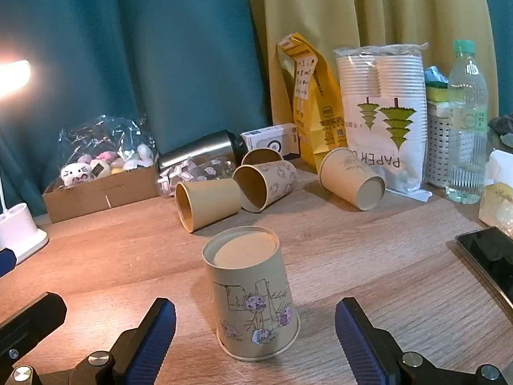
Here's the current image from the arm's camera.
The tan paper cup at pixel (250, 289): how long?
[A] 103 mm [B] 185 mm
A
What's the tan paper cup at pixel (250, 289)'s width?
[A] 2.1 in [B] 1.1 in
A
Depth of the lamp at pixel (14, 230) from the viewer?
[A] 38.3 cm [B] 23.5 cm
A
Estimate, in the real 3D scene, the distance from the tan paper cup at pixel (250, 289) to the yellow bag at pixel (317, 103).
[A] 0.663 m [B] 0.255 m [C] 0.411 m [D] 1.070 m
C
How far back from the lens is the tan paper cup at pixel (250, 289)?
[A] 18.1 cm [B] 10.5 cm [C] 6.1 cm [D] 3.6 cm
A
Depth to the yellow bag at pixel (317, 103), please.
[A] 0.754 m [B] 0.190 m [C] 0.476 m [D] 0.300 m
C
